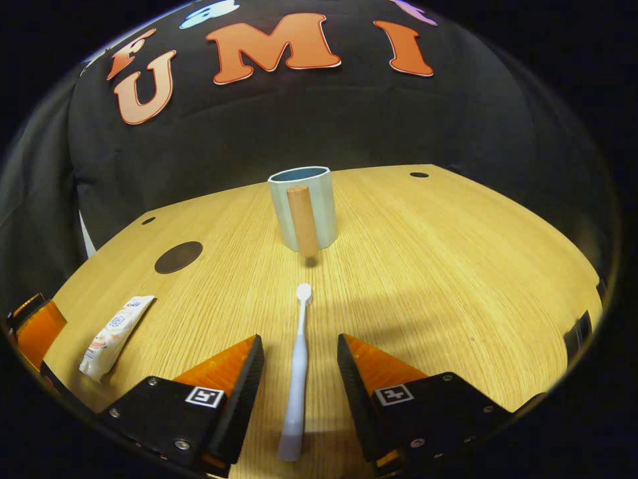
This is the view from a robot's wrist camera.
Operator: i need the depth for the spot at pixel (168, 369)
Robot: approx. 11.9 centimetres
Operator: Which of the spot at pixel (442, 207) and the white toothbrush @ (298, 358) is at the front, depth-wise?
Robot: the white toothbrush @ (298, 358)
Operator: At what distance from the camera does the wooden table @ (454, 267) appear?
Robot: approx. 20.5 centimetres
